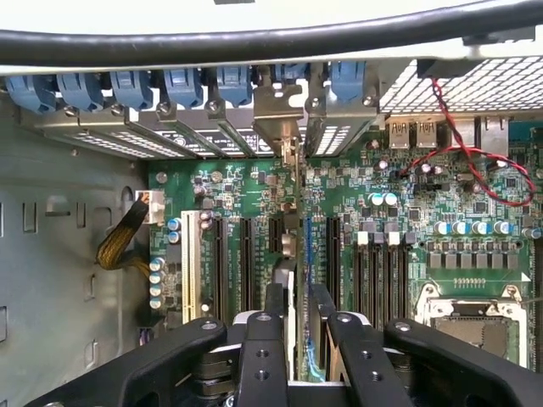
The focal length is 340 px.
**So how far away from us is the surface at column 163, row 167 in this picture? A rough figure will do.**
About 10 inches.

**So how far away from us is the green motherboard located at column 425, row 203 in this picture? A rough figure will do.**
About 9 inches.

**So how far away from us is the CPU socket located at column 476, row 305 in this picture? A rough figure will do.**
About 9 inches.

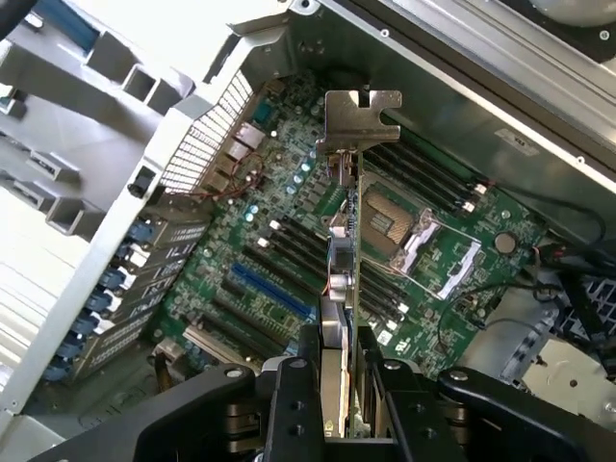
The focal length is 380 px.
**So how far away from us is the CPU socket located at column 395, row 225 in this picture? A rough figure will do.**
About 15 inches.

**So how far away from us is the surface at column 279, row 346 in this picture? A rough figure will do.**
About 15 inches.

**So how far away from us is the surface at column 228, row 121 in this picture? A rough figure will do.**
About 13 inches.

